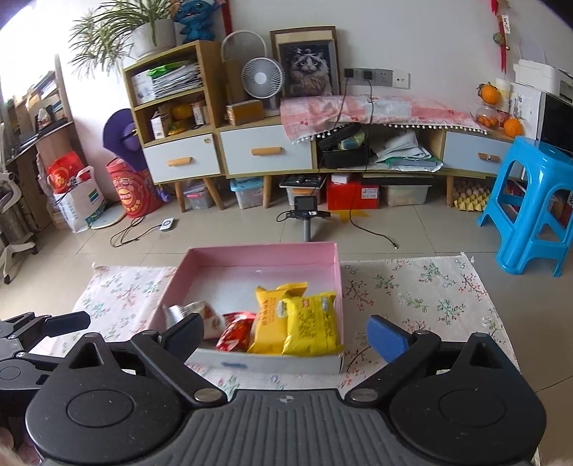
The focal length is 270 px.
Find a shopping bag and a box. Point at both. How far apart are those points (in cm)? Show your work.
Shopping bag: pixel (82, 204), depth ≈ 128.6 cm
Box: pixel (353, 194), depth ≈ 109.6 cm
Gap in the image plane ≈ 156.8 cm
Depth gap = 128.6 - 109.6 = 19.0 cm
Total distance = √(gap in the image plane² + depth gap²) = √(156.8² + 19.0²) = 157.9 cm
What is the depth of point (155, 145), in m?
1.022
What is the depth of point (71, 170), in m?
1.154
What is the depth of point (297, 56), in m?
0.940
